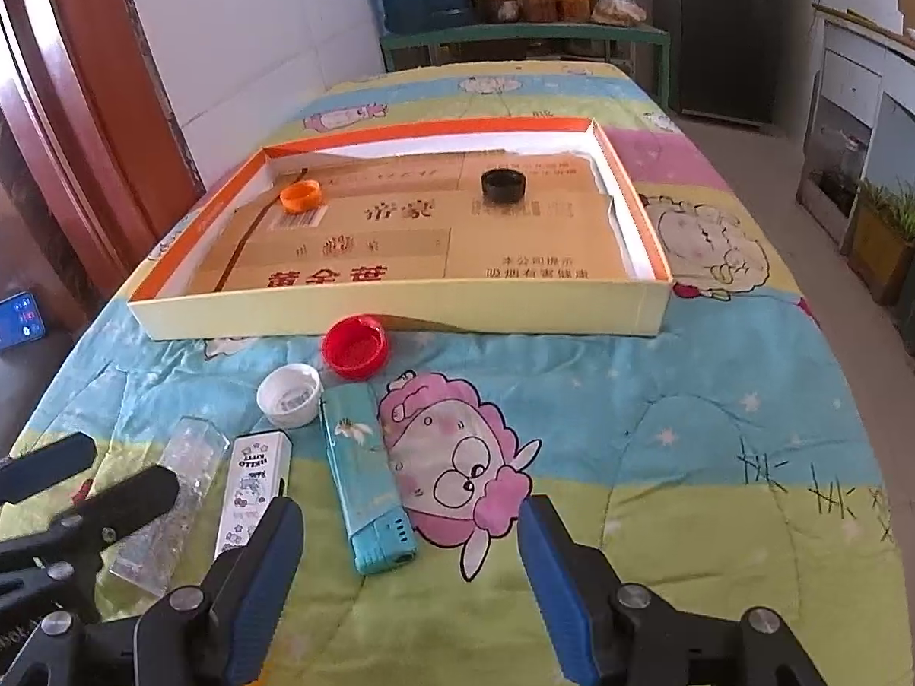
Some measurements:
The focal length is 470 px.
Q: If the photo were flipped upside down, which of the teal lighter or the black cap at (500, 184) would end up nearer the bottom edge? Format: JSON
A: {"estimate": "the black cap"}
Q: Sliding the black cap at (500, 184) straight sideways in the image until it meets the red cap at (352, 345), which direction would it travel: right or left? Format: JSON
A: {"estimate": "left"}
Q: Suppose someone stood far beyond both objects, looking straight back toward the camera. Which would be farther from them, the teal lighter or the black cap at (500, 184)? Format: JSON
A: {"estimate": "the teal lighter"}
Q: If the arm drove the camera straight at either of the teal lighter or the black cap at (500, 184) at the same speed, which would leave less time to stop before impact? Format: JSON
A: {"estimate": "the teal lighter"}
